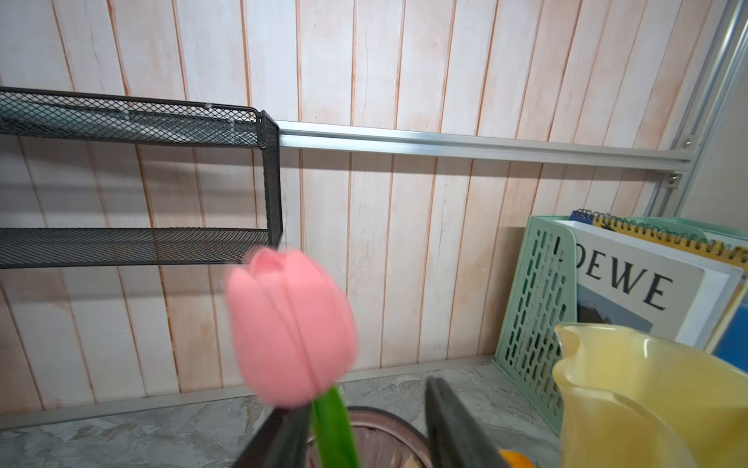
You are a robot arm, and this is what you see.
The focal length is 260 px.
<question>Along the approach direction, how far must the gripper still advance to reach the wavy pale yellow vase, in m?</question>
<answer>Roughly 0.076 m</answer>
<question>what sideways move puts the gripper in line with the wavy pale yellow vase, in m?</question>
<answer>Right by 0.243 m</answer>
